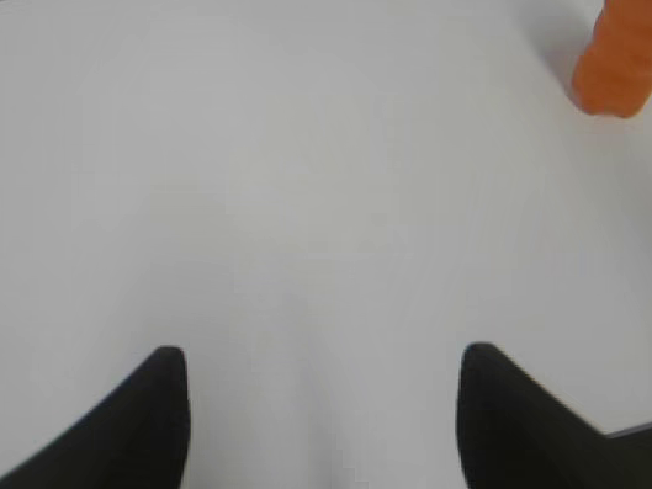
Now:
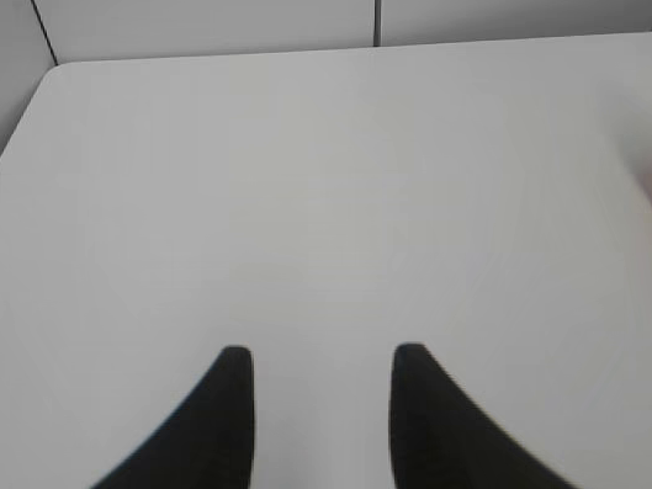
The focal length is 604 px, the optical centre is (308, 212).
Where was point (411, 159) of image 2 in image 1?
[318, 73]
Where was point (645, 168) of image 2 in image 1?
[551, 47]
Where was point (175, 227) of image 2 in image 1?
[77, 187]
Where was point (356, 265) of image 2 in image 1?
[278, 197]
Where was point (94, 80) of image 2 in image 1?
out of view
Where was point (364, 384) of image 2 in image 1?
[303, 319]
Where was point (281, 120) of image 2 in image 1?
[174, 49]
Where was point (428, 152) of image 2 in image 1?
[335, 62]
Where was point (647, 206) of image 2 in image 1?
[557, 87]
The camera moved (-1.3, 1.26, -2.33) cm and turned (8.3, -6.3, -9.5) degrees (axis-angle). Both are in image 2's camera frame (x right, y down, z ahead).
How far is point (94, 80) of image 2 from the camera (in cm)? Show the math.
In image 1: out of view, so can't triangulate
Estimated depth ≈ 67.8 cm
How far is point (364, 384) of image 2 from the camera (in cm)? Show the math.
In image 1: (303, 319)
Lens distortion: small
Corrected for the turn = (303, 319) rotated by (-8.3, 6.3, 9.5) degrees = (345, 416)
Shift in y = 416 - 384 = 32 px
Pixels from centre = 416 - 212 = 204 px
Depth = (focal length × move down - pixels from centre × move ahead) / shift = (604 × 1.26 - 204 × (-2.33)) / 32 = (761.04 - (-475.32)) / 32 = 1236.36 / 32 = 38.6 cm
